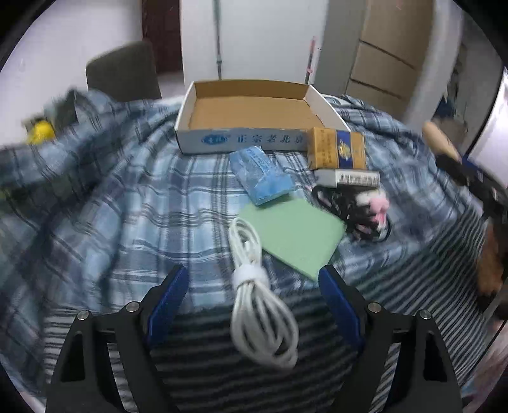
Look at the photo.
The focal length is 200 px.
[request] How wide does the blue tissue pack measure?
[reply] 0.040 metres
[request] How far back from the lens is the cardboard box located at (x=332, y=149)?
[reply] 0.223 metres
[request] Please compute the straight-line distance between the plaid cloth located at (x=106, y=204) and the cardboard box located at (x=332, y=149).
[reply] 0.267 metres
